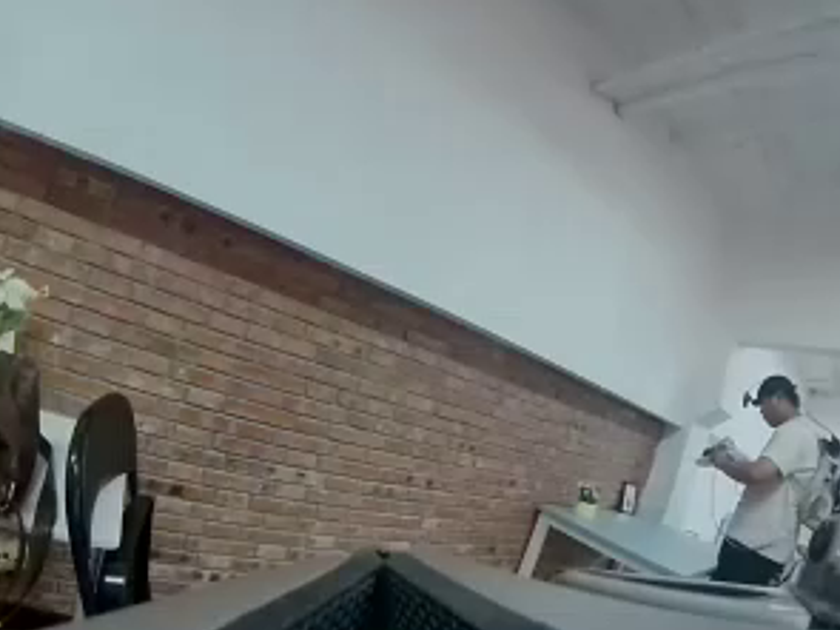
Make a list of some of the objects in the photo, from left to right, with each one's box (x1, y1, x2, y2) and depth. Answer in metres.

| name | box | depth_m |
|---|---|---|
| black chair | [65, 393, 154, 616] | 0.641 |
| white table | [518, 505, 718, 579] | 1.702 |

